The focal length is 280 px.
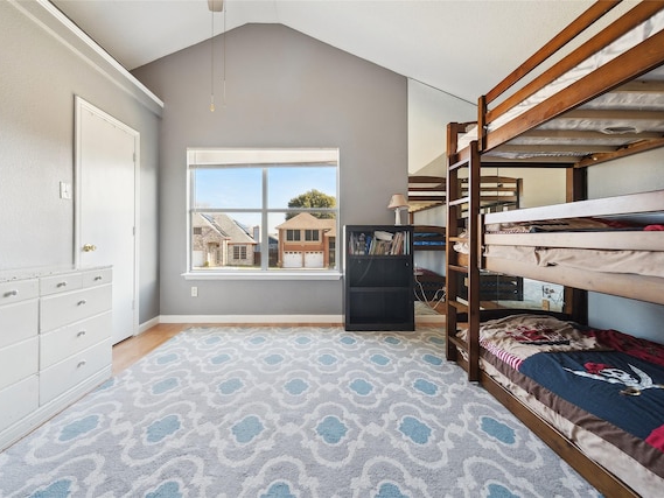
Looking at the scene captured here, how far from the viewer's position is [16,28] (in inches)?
65.2

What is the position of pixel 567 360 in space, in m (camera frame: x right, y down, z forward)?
(1.26, 0.60, 1.60)

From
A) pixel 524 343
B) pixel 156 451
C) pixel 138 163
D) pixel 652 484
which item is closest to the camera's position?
pixel 652 484

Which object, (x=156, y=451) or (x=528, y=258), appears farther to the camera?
(x=528, y=258)

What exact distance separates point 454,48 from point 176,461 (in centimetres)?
349

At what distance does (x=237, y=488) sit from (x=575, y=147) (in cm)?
287

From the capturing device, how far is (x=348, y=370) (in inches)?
83.4

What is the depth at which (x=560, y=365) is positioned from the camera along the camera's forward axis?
60.5 inches

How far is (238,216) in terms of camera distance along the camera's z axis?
3.34m

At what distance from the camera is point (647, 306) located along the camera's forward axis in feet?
6.58

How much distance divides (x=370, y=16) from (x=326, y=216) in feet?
6.35

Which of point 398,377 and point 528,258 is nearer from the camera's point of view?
point 528,258

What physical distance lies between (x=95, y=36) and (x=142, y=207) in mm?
1532

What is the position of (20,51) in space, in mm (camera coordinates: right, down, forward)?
(-1944, -1227, 1683)

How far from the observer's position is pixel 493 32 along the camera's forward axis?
226 centimetres

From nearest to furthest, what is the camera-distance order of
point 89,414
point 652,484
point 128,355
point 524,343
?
point 652,484
point 89,414
point 524,343
point 128,355

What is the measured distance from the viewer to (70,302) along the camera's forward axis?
1628 mm

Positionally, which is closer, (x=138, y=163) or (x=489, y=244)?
(x=489, y=244)

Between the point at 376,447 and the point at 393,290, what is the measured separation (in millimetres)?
1901

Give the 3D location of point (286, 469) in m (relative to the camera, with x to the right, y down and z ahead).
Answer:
(-0.20, 0.92, 1.19)

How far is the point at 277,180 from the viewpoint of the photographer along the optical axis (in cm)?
334

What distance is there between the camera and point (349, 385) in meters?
1.90

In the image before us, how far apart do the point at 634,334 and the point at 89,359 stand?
3679 mm
